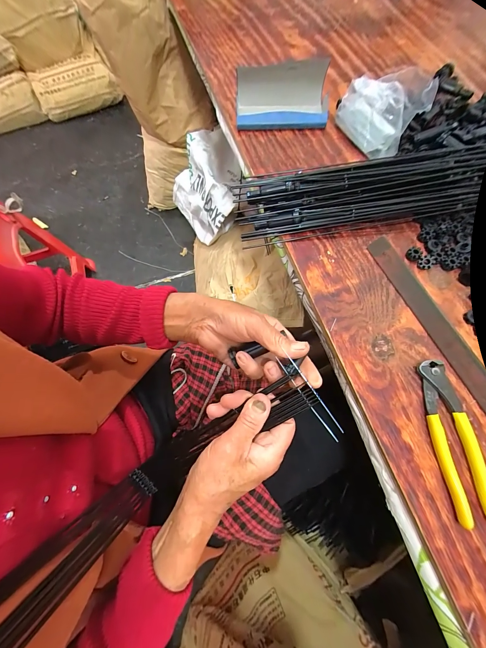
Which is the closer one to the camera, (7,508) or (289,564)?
(7,508)

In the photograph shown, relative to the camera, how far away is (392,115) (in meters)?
0.385

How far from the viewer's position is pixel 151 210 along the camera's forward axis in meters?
1.401

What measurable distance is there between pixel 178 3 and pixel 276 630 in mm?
1608

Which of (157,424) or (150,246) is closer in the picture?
(157,424)

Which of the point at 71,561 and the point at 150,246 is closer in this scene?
the point at 71,561

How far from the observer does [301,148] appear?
446 millimetres

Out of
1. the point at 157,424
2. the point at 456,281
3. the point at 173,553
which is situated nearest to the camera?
the point at 173,553

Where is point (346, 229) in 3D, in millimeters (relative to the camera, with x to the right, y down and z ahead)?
(157, -143, 389)

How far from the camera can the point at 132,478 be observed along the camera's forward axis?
0.293 metres

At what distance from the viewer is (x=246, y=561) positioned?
0.797 m

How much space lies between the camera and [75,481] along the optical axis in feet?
0.740

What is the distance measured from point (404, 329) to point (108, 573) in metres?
0.443

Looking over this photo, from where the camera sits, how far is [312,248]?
381 millimetres

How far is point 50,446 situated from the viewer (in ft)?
0.660

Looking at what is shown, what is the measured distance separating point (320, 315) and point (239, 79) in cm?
46.4

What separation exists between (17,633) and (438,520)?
351mm

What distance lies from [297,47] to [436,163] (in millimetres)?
470

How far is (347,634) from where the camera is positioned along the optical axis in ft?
1.943

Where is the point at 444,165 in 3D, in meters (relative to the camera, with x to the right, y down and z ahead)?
(0.286, -0.226, 0.365)

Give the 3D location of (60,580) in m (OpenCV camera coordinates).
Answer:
(-0.126, 0.176, 0.177)

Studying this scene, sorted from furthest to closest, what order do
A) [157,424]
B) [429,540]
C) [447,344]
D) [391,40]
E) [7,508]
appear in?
[391,40] → [157,424] → [447,344] → [429,540] → [7,508]

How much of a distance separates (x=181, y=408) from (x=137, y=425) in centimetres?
9.9
